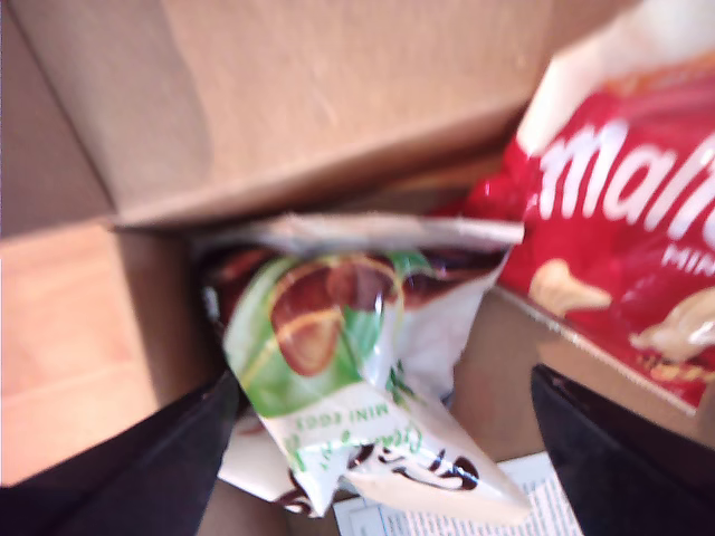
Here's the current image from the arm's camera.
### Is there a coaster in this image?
No

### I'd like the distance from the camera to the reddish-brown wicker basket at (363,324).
I don't see the reddish-brown wicker basket anywhere in the frame.

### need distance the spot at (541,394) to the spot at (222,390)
7.8 centimeters

